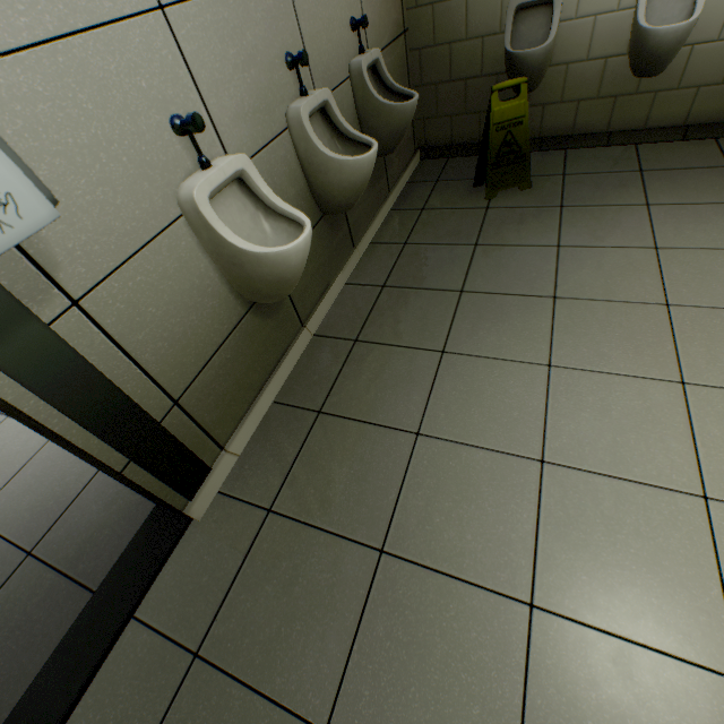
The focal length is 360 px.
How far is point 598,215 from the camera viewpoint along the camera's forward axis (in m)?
2.40

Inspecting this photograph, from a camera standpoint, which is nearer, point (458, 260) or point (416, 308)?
point (416, 308)

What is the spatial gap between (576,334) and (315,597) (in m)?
1.64

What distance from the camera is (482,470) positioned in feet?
4.73

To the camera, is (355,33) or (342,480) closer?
(342,480)

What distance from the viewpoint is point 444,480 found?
1447mm

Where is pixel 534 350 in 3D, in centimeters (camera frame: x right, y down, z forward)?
(85, -6, 178)

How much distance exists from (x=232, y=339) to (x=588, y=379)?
1592 mm

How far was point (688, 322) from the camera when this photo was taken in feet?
5.58

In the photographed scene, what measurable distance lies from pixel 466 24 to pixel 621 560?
3.59 m

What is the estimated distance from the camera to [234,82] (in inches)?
55.6

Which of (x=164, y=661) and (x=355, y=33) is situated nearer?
(x=164, y=661)

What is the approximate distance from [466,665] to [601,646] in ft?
1.27

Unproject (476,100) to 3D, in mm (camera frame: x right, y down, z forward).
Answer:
(981, -2238, 3094)

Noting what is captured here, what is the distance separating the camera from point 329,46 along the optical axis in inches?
77.2

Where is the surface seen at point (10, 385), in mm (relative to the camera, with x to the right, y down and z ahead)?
(-883, 58, 910)

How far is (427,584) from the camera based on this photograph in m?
1.23

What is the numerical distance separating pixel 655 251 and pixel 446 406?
5.19 feet

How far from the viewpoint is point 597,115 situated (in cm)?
289

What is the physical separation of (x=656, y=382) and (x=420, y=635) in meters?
1.38

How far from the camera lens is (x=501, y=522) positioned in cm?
130

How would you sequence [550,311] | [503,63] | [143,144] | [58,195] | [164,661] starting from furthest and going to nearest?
[503,63] > [550,311] > [164,661] > [143,144] > [58,195]

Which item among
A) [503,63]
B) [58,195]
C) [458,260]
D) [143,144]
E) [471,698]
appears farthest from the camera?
[503,63]
